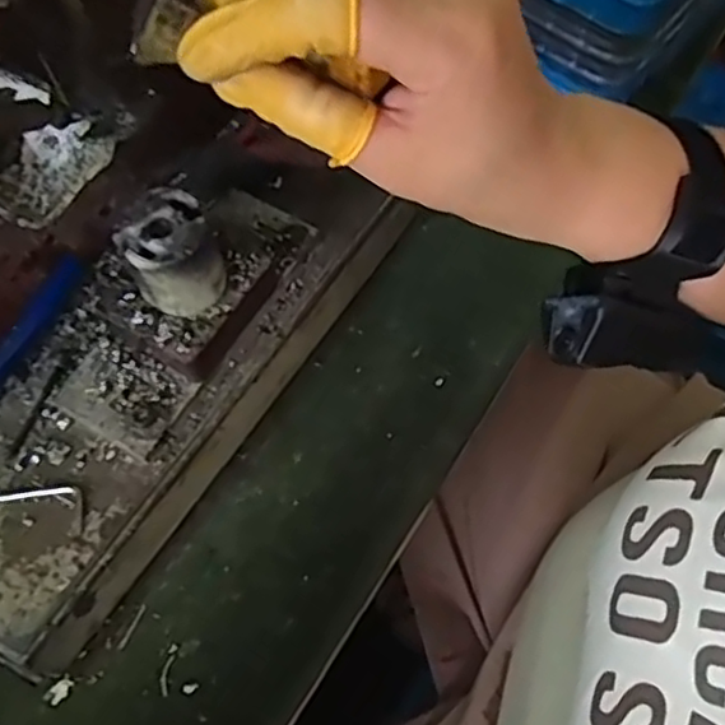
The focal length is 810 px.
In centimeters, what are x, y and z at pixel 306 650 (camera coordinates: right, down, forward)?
(-2.5, 12.8, 35.7)

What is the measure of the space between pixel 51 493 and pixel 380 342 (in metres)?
0.171

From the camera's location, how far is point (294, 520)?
1.241 ft

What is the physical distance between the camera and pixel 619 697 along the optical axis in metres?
0.270

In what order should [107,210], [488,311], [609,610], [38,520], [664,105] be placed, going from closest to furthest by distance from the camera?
[609,610], [38,520], [107,210], [488,311], [664,105]

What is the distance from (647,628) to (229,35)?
0.741 ft

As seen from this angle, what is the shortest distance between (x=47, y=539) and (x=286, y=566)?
0.336ft

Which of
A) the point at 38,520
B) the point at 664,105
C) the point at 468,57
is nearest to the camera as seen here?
the point at 468,57

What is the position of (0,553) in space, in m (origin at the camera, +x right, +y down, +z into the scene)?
(-0.143, 0.076, 0.324)

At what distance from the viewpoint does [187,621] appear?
1.173 ft

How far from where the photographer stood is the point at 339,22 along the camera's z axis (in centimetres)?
21.4

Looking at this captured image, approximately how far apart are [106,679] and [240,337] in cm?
15.8

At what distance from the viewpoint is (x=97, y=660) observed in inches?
13.83

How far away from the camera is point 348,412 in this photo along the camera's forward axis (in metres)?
0.399

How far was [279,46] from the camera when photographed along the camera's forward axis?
0.723ft

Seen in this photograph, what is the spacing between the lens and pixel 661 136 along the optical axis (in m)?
0.303

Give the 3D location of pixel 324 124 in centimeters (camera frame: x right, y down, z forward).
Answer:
(-1.1, -7.1, 24.7)

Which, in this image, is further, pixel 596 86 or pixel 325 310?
pixel 596 86

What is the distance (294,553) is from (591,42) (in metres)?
0.303

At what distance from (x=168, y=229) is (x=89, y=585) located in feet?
0.467

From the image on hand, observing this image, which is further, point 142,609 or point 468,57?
point 142,609

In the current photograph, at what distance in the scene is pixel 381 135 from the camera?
0.819ft

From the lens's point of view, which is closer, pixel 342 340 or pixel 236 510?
pixel 236 510
